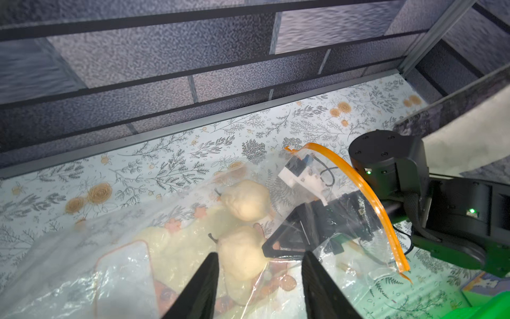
Lateral offset, tool tip to the orange zip strip at <402, 265>? A rough figure will do. Answer in a sentence. With respect to the gripper tips, the lateral displacement of the orange zip strip at <402, 265> is 16 cm right.
What is the forward (approach-axis) distance from the jaw tips to the orange zip strip at <402, 265>? A rough figure will do. Answer in a sentence. For the fingertips to be even with the orange zip strip at <402, 265>, the arm must advance 7 cm.
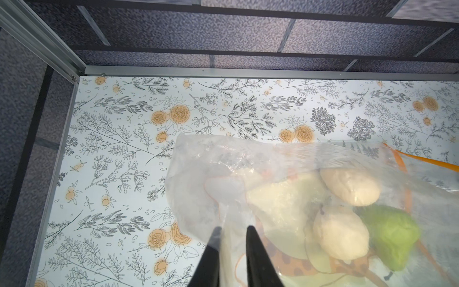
Lateral offset, tool tip to the wrinkled green fruit at <394, 230>? A rough figure will do. Answer in a sentence. With respect to the gripper tips, the lateral displacement of the wrinkled green fruit at <394, 230> is 23 cm right.
What is the forward (approach-axis) distance from the jaw tips to the wrinkled green fruit at <394, 230>? A rough figure will do. Answer in a sentence. For the fingertips to be even with the wrinkled green fruit at <394, 230>, the arm must advance 9 cm.
